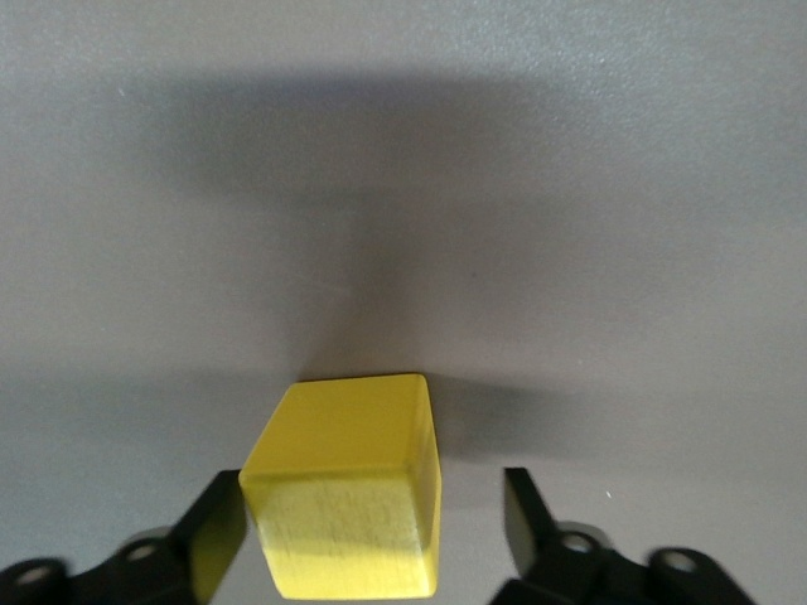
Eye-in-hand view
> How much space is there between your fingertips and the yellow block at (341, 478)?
3.7 cm.
